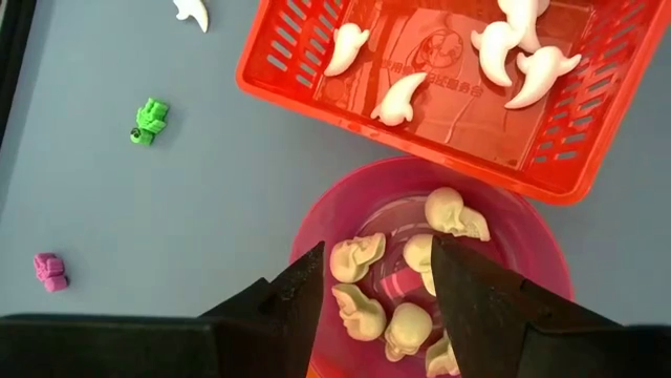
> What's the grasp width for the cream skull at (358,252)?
Somewhere near 2.1 centimeters.
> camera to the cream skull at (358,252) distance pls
It's about 18.0 centimeters away.
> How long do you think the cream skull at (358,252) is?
3.0 centimeters or so.
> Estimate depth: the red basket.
Maybe 17.2 centimeters.
